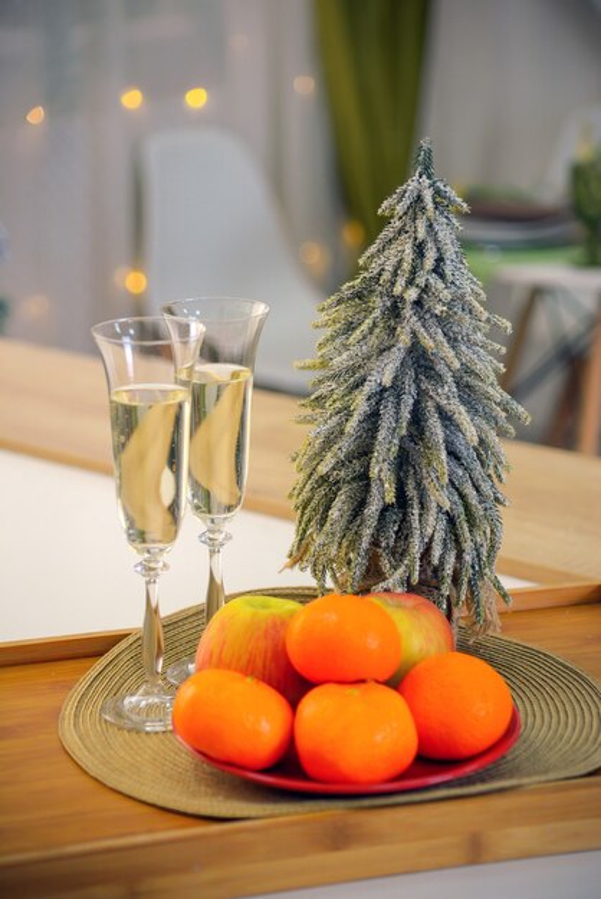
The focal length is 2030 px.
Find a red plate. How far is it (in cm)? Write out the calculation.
Position in the image: (401, 784)
Endpoints: (194, 753), (511, 747)
Size in the image = √((511 − 194)² + (753 − 747)²) = 317 px
Actual size ≈ 17.0 cm
Depth = focal length × actual size / size in the image = 2030 × 17.0 / 317 = 108.9 cm
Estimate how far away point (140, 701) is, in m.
1.191
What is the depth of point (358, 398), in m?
1.203
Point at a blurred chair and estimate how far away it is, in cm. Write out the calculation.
Position in the image: (223, 243)
Endpoints: (160, 134), (306, 389)
Size in the image = √((306 − 160)² + (389 − 134)²) = 294 px
Actual size ≈ 53.8 cm
Depth = focal length × actual size / size in the image = 2030 × 53.8 / 294 = 371.5 cm
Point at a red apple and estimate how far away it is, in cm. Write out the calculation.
Position in the image: (253, 642)
Endpoints: (216, 613), (311, 685)
Size in the image = √((311 − 216)² + (685 − 613)²) = 119 px
Actual size ≈ 6.7 cm
Depth = focal length × actual size / size in the image = 2030 × 6.7 / 119 = 114.3 cm
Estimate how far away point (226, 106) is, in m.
3.986
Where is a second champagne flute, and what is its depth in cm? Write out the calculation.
Position in the image: (217, 427)
Endpoints: (180, 682), (226, 297)
Size in the image = √((226 − 180)² + (682 − 297)²) = 388 px
Actual size ≈ 22.5 cm
Depth = focal length × actual size / size in the image = 2030 × 22.5 / 388 = 117.7 cm
